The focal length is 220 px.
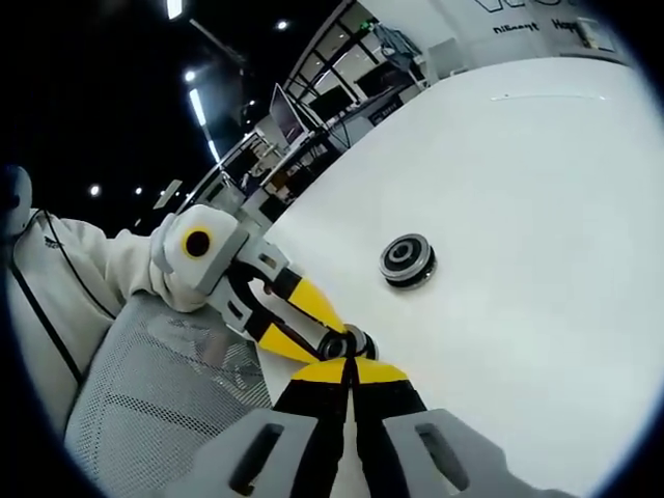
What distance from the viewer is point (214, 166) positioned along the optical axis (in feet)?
16.304

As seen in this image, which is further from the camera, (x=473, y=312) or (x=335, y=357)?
(x=335, y=357)

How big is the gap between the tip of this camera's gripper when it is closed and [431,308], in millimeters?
61

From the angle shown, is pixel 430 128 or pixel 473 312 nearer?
pixel 473 312

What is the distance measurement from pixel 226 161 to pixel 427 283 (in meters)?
6.331

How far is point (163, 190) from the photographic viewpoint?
11.826 feet

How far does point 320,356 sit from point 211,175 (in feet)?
20.911

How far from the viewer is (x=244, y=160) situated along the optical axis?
3280 millimetres

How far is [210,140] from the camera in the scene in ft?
12.168

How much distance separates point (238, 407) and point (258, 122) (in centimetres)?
627.1

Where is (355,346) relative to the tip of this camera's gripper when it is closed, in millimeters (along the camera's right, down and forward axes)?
(4, -4, 7)

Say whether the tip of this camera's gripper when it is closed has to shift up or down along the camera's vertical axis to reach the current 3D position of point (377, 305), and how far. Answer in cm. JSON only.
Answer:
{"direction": "up", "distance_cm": 2.3}

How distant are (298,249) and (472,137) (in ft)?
1.047

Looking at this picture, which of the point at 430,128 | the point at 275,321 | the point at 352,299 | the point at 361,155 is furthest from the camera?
the point at 361,155

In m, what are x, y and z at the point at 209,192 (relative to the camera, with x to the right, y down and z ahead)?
(-3.606, -1.706, 5.010)

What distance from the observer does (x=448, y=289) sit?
0.134 meters

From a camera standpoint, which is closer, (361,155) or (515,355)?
(515,355)

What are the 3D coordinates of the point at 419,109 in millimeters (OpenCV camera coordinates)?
(225, -423, 507)

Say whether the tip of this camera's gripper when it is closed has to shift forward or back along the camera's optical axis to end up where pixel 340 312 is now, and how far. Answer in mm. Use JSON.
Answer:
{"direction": "forward", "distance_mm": 64}

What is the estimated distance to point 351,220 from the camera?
29.7 centimetres

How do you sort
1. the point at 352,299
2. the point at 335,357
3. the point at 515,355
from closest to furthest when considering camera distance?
1. the point at 515,355
2. the point at 335,357
3. the point at 352,299

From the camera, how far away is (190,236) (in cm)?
15.1

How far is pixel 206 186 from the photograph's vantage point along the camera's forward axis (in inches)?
195.72

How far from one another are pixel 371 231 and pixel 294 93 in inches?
220.65

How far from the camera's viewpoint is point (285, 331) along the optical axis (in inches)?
5.78

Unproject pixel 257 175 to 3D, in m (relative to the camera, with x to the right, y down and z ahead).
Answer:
(-1.564, -1.475, 3.687)

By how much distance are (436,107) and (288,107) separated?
0.518 m
